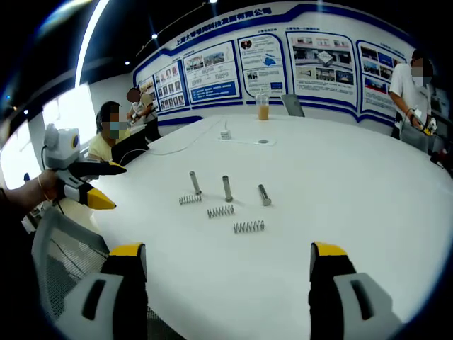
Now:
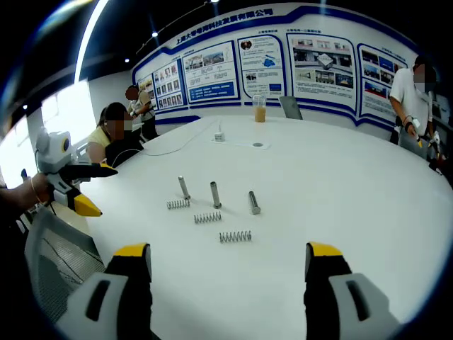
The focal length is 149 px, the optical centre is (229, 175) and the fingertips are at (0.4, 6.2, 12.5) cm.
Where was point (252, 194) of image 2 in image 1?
[262, 187]
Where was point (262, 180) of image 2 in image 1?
[270, 175]
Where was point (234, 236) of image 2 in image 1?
[248, 226]
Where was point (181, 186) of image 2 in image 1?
[192, 181]
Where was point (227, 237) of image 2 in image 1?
[241, 227]
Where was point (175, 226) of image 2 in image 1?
[188, 220]
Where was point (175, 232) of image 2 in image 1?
[189, 226]
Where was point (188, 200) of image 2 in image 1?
[200, 194]
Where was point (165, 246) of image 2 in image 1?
[176, 241]
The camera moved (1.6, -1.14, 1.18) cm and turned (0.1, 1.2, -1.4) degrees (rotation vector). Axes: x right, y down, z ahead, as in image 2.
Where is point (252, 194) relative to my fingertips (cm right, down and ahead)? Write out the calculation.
Same point in image 1: (262, 187)
Lens distortion: small
With the camera's turn undone = (262, 187) rotated by (-0.1, -1.2, 1.4) degrees = (258, 188)
Parallax in x = 258 - 252 = 6 px, too small to triangulate
Depth ≈ 30.7 cm
Right of the camera ≈ 4.9 cm
Down from the camera ≈ 3.9 cm
Offset = (right, down, depth) - fingertips = (4.9, 3.9, 30.7) - (0.4, 6.2, 12.5) = (4.5, -2.3, 18.2) cm
Between the fingers? no
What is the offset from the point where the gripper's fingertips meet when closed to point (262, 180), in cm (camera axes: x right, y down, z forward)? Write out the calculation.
Same point in image 1: (270, 175)
Lens distortion: small
With the camera's turn undone = (270, 175) rotated by (-0.1, -1.2, 1.4) degrees = (267, 176)
Parallax in x = 267 - 262 = 5 px, too small to triangulate
Depth ≈ 36.1 cm
Right of the camera ≈ 8.1 cm
Down from the camera ≈ 1.4 cm
Offset = (right, down, depth) - fingertips = (8.1, 1.4, 36.1) - (0.4, 6.2, 12.5) = (7.7, -4.8, 23.6) cm
Between the fingers? no
